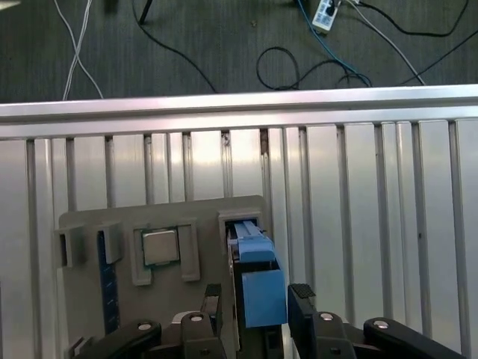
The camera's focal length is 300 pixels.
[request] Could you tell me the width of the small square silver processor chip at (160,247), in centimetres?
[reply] 3.3 cm
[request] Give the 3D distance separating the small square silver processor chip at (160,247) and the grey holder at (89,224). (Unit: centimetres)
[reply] 7.5 cm
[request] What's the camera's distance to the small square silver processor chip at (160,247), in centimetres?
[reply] 28.3 cm
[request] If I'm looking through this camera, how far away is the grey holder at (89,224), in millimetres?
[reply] 291 mm
